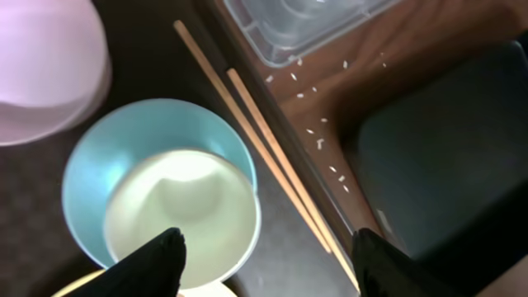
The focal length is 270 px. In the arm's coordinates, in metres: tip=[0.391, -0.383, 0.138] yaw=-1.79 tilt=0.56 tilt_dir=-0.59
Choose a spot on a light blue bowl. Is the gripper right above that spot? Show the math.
Light blue bowl: at (154, 126)
Going straight down, the gripper lands at: (240, 213)
Offset right in the image: about -0.055 m
Offset up in the image: about 0.053 m
Image right, in the arm's axes = (cos(yaw), sin(yaw)) = (cos(-1.79), sin(-1.79)) = (-0.217, -0.976)
Image up, in the arm's axes = (-sin(yaw), cos(yaw)) = (0.976, -0.217)
Move = offset right * image right + offset up * image up = -0.055 * (-0.217, -0.976) + 0.053 * (0.976, -0.217) = (0.064, 0.042) m
Target = tip + move = (0.391, -0.383) + (0.064, 0.042) = (0.455, -0.341) m
Distance to move = sqrt(0.064^2 + 0.042^2) = 0.077 m
Lined up (within 0.02 m)? 0.077 >= 0.02, so no
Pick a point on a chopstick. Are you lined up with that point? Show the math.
Chopstick: at (182, 30)
Going straight down, the gripper lands at: (240, 213)
Offset right in the image: about -0.041 m
Offset up in the image: about 0.138 m
Image right, in the arm's axes = (cos(yaw), sin(yaw)) = (cos(-1.79), sin(-1.79)) = (-0.217, -0.976)
Image up, in the arm's axes = (-sin(yaw), cos(yaw)) = (0.976, -0.217)
Move = offset right * image right + offset up * image up = -0.041 * (-0.217, -0.976) + 0.138 * (0.976, -0.217) = (0.144, 0.010) m
Target = tip + move = (0.391, -0.383) + (0.144, 0.010) = (0.535, -0.373) m
Distance to move = sqrt(0.144^2 + 0.010^2) = 0.144 m
Lined up (within 0.02 m)? 0.144 >= 0.02, so no
